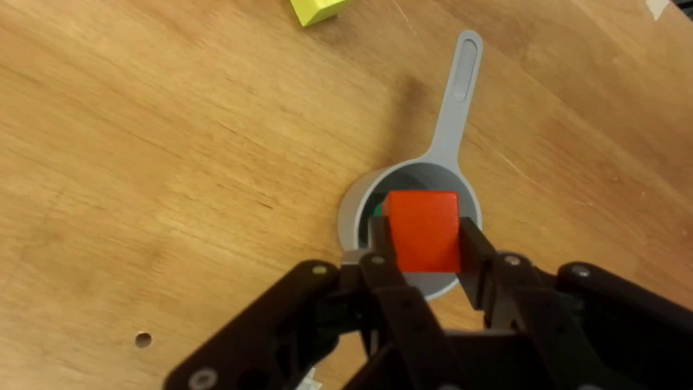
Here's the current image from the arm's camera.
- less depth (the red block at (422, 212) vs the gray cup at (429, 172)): the red block
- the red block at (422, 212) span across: 28 millimetres
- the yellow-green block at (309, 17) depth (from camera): 255 millimetres
